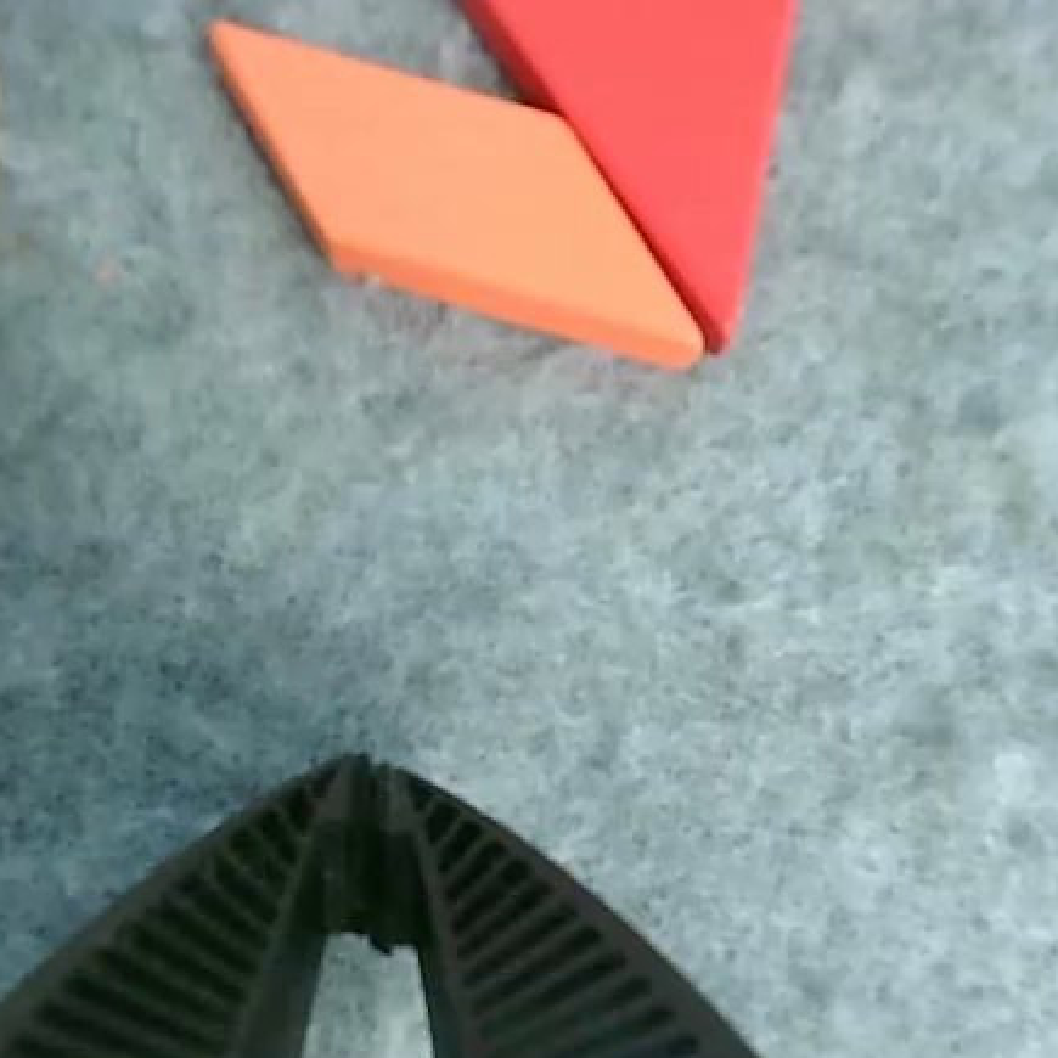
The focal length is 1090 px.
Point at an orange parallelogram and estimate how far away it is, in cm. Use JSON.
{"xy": [448, 193], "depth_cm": 13.7}
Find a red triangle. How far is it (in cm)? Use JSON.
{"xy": [670, 86], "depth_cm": 14.1}
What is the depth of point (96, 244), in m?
0.145
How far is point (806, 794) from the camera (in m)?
0.137
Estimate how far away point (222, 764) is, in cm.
13.6
